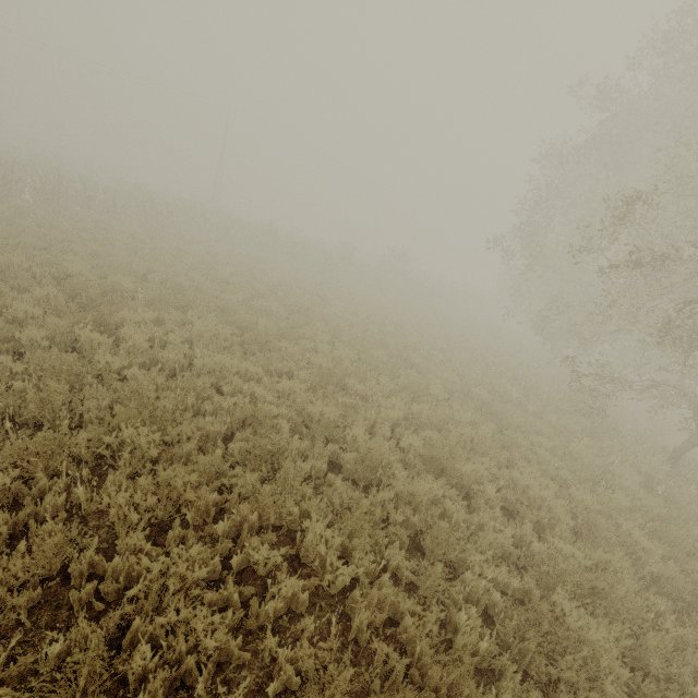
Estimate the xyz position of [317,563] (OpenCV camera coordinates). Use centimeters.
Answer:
(-35, 240, 391)

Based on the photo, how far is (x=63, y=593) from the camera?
3180mm

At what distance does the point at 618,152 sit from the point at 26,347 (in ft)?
67.5

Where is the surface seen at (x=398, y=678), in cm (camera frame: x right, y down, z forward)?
(46, 303, 320)

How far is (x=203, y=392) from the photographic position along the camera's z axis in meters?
6.32

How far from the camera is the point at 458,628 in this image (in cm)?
388

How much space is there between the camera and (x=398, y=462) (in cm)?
651

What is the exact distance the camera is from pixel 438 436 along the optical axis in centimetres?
729

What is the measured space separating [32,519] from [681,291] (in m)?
15.8

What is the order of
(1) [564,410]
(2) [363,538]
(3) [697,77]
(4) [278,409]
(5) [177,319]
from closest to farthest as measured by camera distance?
(2) [363,538] → (4) [278,409] → (5) [177,319] → (1) [564,410] → (3) [697,77]

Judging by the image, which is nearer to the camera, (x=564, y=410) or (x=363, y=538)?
(x=363, y=538)

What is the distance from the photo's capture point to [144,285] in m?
10.8

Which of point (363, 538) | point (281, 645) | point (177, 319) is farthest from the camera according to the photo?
point (177, 319)

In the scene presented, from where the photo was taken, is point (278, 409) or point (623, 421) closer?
point (278, 409)

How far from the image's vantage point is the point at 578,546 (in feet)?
18.4

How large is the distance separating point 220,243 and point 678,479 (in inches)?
908

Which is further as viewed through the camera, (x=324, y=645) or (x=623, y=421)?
(x=623, y=421)

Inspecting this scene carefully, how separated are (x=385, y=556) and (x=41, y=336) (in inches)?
269

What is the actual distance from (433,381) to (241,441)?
6.92m

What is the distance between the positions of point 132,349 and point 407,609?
644 cm

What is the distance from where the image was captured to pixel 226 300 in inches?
416

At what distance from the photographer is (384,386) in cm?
902

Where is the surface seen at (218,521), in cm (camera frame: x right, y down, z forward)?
(-163, 216, 436)
